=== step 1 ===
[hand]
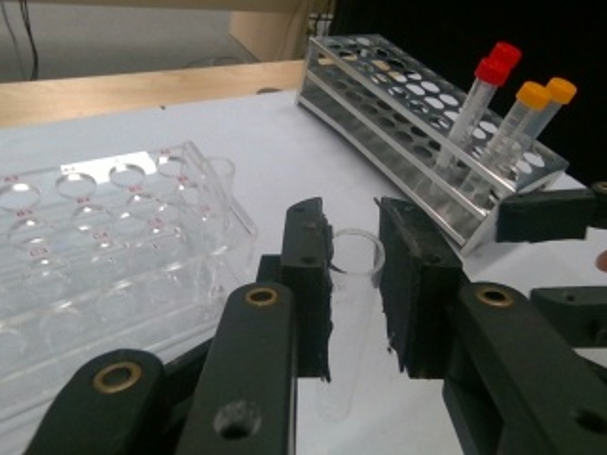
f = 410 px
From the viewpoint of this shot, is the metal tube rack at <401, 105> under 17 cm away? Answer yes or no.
No.
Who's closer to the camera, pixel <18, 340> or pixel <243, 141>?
Pixel <18, 340>.
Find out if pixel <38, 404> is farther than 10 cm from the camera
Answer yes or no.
Yes.
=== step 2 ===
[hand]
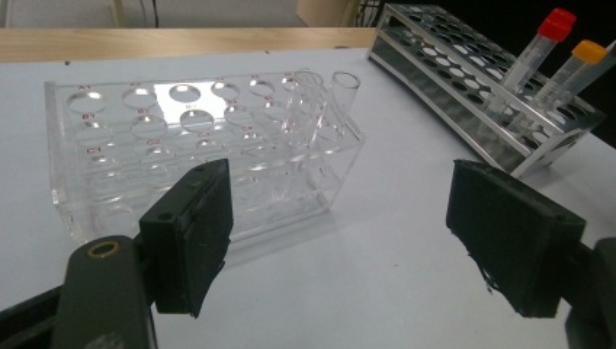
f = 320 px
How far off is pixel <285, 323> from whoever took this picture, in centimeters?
17.8 cm.
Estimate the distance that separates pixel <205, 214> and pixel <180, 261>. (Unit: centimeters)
1.3 cm.
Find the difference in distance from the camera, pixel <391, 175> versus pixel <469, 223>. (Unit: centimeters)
19.4 cm.
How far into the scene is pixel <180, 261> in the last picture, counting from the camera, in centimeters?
6.5 cm.
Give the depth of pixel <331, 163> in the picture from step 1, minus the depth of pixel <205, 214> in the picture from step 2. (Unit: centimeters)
31.4 cm.
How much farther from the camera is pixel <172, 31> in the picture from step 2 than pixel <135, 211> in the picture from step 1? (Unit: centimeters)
20.2 cm.
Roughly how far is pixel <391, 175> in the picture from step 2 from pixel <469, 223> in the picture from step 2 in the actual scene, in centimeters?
19.7 cm.
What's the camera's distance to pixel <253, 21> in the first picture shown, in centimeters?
205.1 cm.
